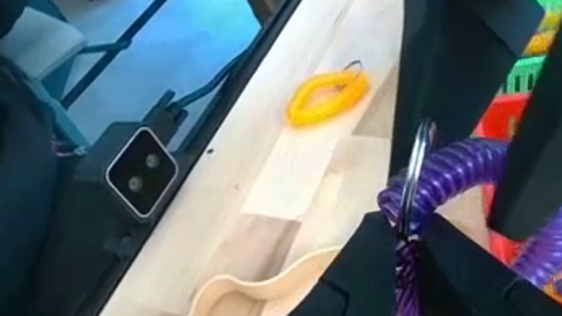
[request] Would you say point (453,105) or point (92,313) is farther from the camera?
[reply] Point (92,313) is the more distant one.
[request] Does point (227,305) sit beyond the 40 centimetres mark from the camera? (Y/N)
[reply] N
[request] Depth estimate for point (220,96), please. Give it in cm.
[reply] Around 41 centimetres.
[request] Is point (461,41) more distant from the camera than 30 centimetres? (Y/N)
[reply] N
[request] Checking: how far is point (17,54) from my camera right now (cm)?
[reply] It's roughly 78 centimetres from the lens.
